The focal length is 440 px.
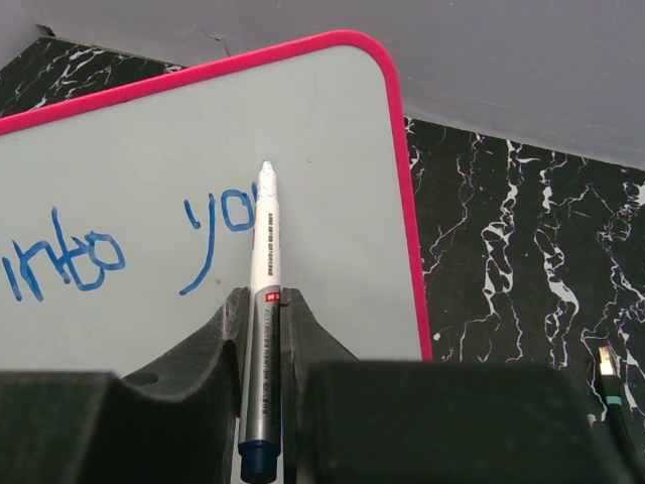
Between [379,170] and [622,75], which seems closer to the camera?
[379,170]

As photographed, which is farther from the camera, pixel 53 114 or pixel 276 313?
pixel 53 114

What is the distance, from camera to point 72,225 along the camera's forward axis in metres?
0.181

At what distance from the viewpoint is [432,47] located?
0.468m

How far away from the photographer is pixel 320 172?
19.6 cm

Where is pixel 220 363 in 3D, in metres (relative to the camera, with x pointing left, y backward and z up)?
(0.020, -0.082, -0.023)

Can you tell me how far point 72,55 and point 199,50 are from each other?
208 millimetres

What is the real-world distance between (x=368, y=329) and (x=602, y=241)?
31.0cm

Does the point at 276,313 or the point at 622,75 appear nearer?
the point at 276,313

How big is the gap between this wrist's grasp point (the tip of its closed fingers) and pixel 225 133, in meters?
0.076

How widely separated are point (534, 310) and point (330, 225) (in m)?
0.264

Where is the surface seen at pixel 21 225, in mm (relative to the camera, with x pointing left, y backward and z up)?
(129, -177, 7)

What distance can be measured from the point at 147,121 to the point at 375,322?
0.145m

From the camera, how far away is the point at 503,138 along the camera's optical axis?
19.79 inches

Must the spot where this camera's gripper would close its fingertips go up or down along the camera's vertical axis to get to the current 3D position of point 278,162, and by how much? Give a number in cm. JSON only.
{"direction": "up", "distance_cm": 5.4}

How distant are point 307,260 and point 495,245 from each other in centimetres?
27.5

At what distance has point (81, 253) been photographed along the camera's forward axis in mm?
186

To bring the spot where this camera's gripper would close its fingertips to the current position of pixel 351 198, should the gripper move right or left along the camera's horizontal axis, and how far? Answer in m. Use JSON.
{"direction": "right", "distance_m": 0.033}

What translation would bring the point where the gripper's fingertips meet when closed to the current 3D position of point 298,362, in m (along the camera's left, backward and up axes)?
(-0.015, 0.066, -0.004)

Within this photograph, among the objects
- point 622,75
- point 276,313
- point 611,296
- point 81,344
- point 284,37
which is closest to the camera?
point 276,313

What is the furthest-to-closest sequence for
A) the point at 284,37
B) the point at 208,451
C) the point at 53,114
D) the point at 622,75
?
the point at 284,37 → the point at 622,75 → the point at 53,114 → the point at 208,451

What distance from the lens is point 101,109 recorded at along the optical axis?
16.9 centimetres

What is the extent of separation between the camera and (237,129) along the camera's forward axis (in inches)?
7.19

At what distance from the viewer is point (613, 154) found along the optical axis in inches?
18.62

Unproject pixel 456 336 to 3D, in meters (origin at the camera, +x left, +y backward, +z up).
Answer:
(-0.111, -0.376, -0.079)

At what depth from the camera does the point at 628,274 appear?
405mm

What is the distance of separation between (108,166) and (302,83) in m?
0.089
